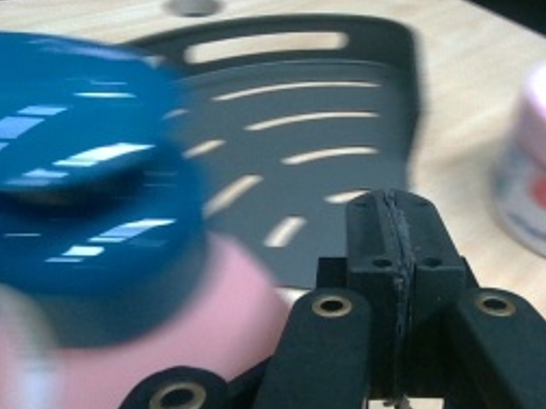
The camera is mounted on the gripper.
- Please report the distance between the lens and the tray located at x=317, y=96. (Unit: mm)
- 336 mm
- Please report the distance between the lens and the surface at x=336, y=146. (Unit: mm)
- 295 mm
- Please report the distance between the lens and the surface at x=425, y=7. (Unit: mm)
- 459 mm
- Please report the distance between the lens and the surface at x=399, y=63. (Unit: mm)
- 347 mm
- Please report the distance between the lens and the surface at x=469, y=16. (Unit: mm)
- 450 mm
